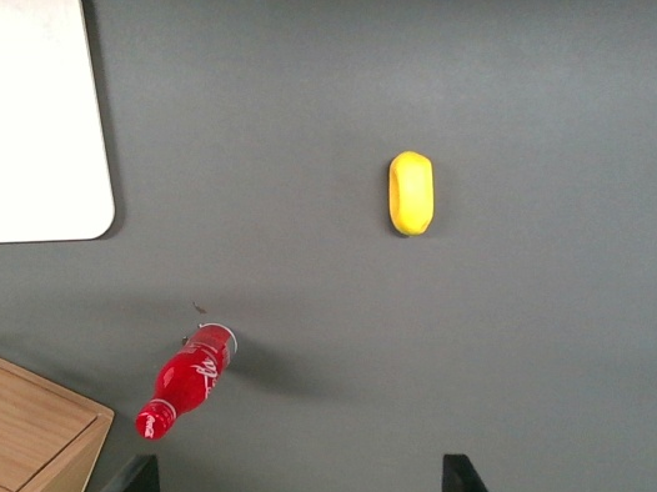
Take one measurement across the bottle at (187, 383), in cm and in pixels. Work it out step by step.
Physical size: about 4.7 cm
Edge pixels: (166, 365), (203, 398)
Apparent size = sqrt((203 - 166)^2 + (398 - 365)^2) = 50 px
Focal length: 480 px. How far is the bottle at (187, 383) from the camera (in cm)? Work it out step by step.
Depth = focal length * physical size / apparent size = 480 * 4.7 / 50 = 45.1 cm
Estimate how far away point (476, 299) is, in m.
0.54
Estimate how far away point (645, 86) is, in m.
0.47
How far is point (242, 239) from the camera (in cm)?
52.9
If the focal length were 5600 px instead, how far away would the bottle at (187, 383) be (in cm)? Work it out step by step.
Depth = focal length * physical size / apparent size = 5600 * 4.7 / 50 = 526.4 cm
